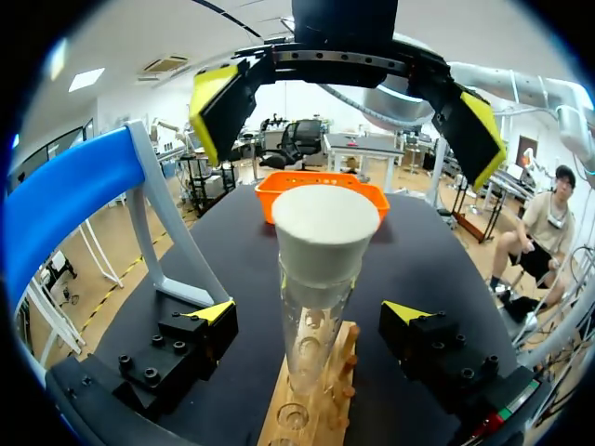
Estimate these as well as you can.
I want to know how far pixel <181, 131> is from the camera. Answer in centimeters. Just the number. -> 194.9
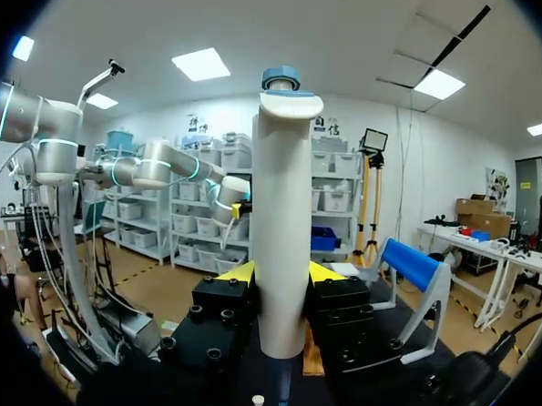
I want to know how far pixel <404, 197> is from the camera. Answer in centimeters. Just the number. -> 234.3
